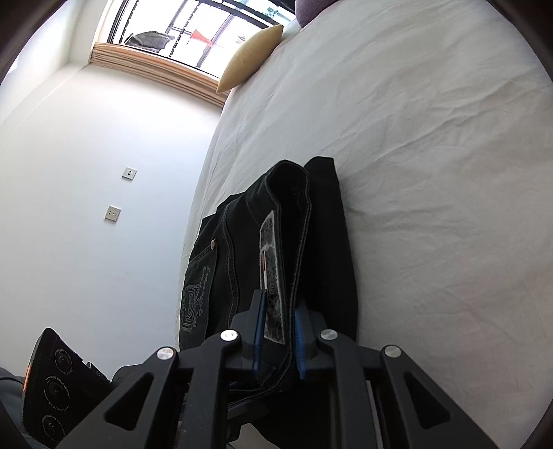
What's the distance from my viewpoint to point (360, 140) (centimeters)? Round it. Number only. 16
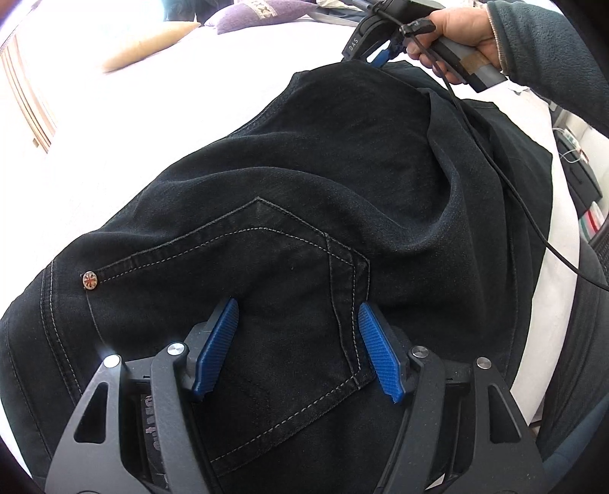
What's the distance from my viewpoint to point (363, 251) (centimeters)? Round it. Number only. 11
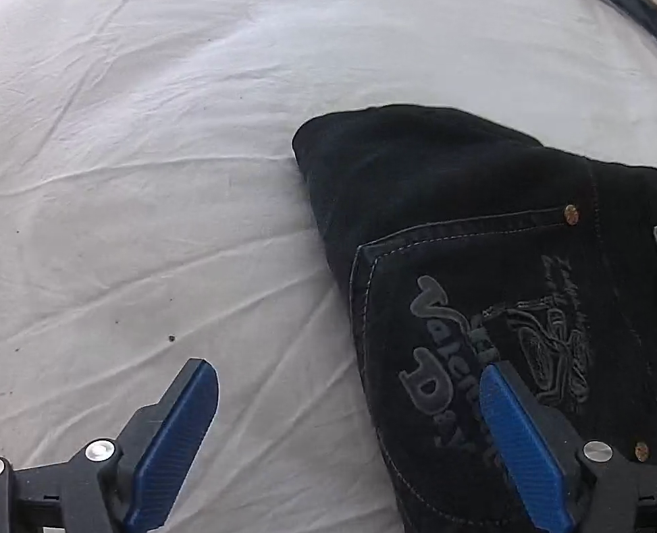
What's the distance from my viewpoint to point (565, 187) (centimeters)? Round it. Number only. 20
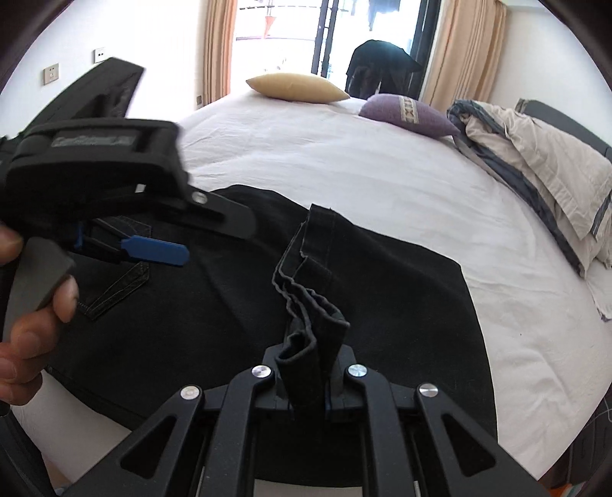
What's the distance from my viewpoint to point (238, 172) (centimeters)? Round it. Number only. 36
